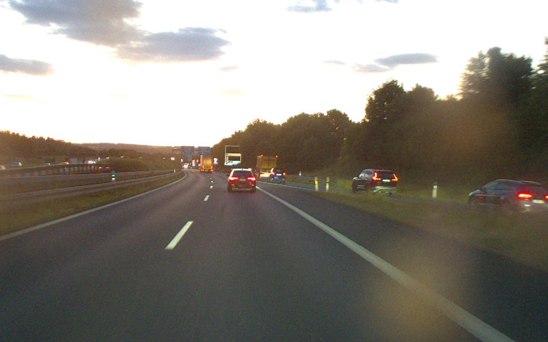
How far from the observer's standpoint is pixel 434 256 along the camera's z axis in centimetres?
1148

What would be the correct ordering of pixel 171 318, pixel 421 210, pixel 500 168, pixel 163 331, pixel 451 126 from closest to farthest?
pixel 163 331
pixel 171 318
pixel 421 210
pixel 500 168
pixel 451 126

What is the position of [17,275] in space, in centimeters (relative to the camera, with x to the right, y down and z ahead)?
(-360, 140, 903)

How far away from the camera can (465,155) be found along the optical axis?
48.0 metres

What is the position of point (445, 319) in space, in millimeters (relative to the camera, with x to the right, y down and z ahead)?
(1757, 1451, 6740)

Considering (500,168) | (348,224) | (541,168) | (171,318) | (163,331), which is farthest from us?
(500,168)

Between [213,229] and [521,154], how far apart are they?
30.8 meters

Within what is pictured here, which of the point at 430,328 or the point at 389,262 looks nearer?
the point at 430,328

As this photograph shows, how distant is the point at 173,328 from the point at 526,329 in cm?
335

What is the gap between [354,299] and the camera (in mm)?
7651

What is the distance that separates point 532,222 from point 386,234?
3294 mm

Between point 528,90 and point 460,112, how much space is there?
5.77 m

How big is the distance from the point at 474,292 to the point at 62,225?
37.5ft

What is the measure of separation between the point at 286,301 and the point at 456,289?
241 cm

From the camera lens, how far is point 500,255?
12263 millimetres

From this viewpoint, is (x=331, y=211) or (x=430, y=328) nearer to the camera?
(x=430, y=328)

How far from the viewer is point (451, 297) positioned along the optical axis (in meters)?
7.87

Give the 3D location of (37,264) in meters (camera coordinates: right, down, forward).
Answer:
(-3.68, 1.40, 10.02)

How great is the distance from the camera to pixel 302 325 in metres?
6.35

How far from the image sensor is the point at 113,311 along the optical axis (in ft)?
22.7

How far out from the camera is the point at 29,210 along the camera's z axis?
19.0 m

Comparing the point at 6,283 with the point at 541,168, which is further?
the point at 541,168

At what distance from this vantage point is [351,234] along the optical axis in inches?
598
